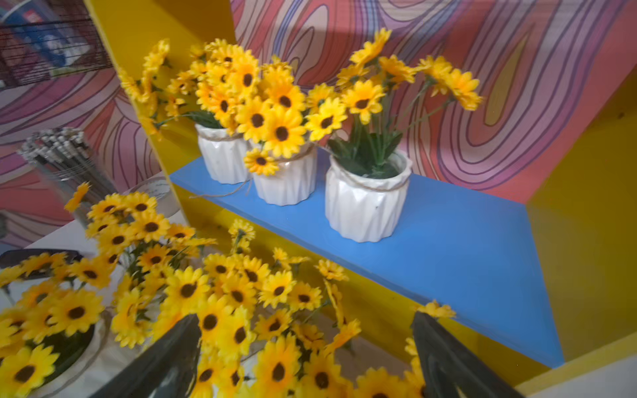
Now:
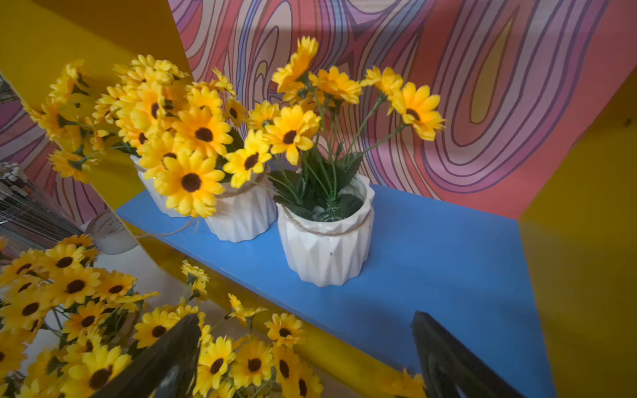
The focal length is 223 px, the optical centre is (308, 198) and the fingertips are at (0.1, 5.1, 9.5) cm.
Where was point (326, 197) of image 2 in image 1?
[373, 162]
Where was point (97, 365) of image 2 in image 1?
[185, 280]
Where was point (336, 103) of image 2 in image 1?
[389, 86]
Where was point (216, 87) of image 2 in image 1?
[287, 68]
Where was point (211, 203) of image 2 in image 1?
[296, 151]
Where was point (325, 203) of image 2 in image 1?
[371, 168]
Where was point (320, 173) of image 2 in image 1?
[372, 141]
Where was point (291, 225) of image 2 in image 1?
[343, 183]
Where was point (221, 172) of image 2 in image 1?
[303, 128]
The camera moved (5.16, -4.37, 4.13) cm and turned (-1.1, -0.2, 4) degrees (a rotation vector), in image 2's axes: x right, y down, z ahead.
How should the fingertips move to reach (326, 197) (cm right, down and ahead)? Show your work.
In image 1: (373, 162)
Lens distortion: small
Corrected for the turn = (373, 162) rotated by (1.1, 0.2, -4) degrees = (371, 153)
Shift in x = 371 − 326 = 45 px
Pixels from centre = 371 − 308 = 63 px
Depth = (focal length × move right − pixels from centre × move ahead) / shift = (223 × 5.16 − 63 × 4.13) / 45 = (1150.68 − 260.19) / 45 = 890.49 / 45 = 19.8 cm
Right of the camera = (x − centre x) × depth / focal length = (326 − 308) × 19.8 / 223 = 1.6 cm
Down from the camera = (y − centre y) × depth / focal length = (197 − 198) × 19.8 / 223 = -0.1 cm
Offset = (right, down, depth) − fingertips = (1.6, -0.1, 19.8) − (0.1, 5.1, 9.5) = (1.5, -5.2, 10.3) cm
If I closed now, would that point be between the fingertips? no
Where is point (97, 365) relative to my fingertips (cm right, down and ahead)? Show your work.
In image 1: (185, 280)
Lens distortion: small
Corrected for the turn = (185, 280) rotated by (1.1, 0.2, -4) degrees = (193, 283)
Shift in x = 193 − 97 = 96 px
Pixels from centre = 193 − 308 = -115 px
Depth = (focal length × move right − pixels from centre × move ahead) / shift = (223 × 5.16 − (-115) × 4.13) / 96 = (1150.68 − (-474.95)) / 96 = 1625.63 / 96 = 16.9 cm
Right of the camera ≈ -16.0 cm
Down from the camera ≈ 11.8 cm
Offset = (right, down, depth) − fingertips = (-16.0, 11.8, 16.9) − (0.1, 5.1, 9.5) = (-16.1, 6.7, 7.4) cm
If I closed now, would that point be between the fingertips? no
